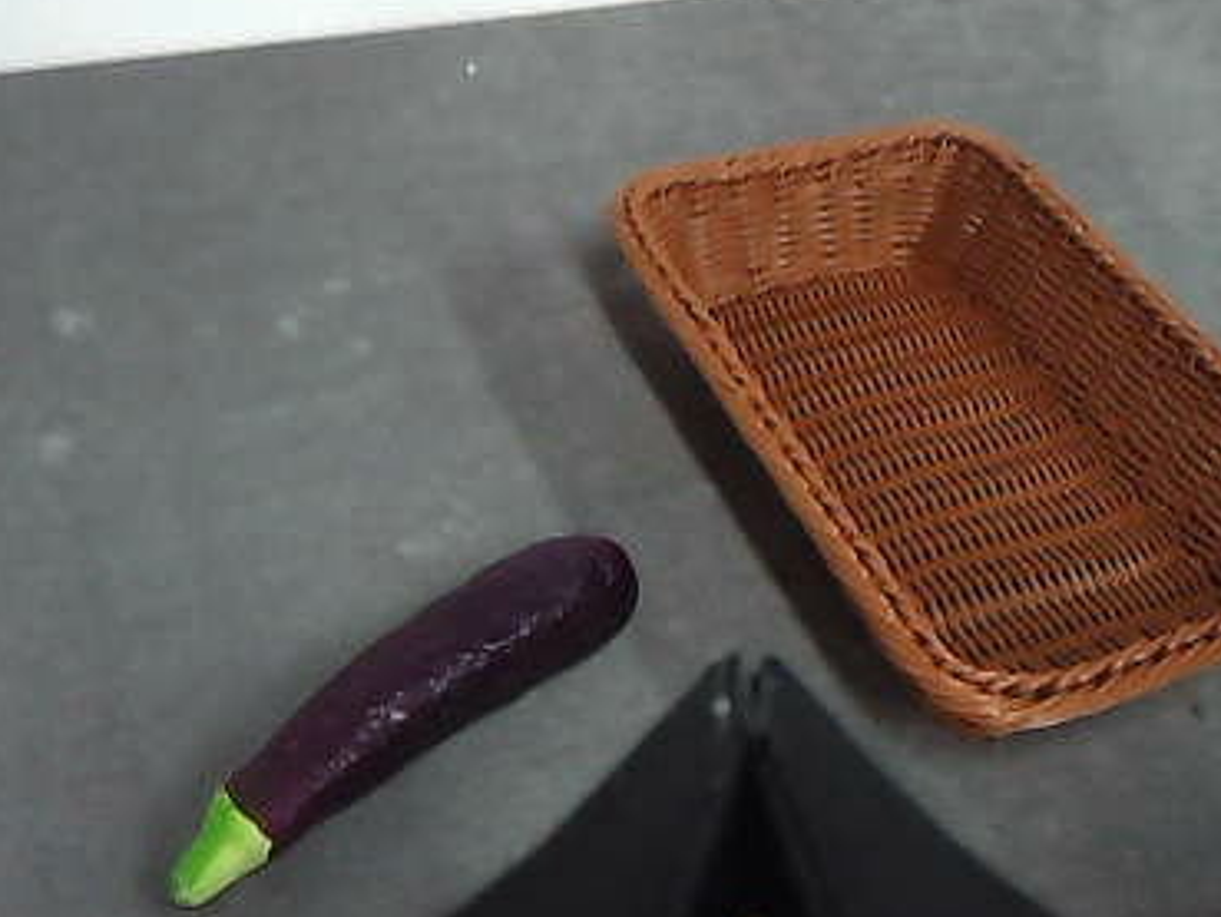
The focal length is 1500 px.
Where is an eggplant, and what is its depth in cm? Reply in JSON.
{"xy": [398, 680], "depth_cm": 45.5}
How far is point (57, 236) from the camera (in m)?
0.64
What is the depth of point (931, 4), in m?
0.90
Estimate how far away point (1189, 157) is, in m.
0.81
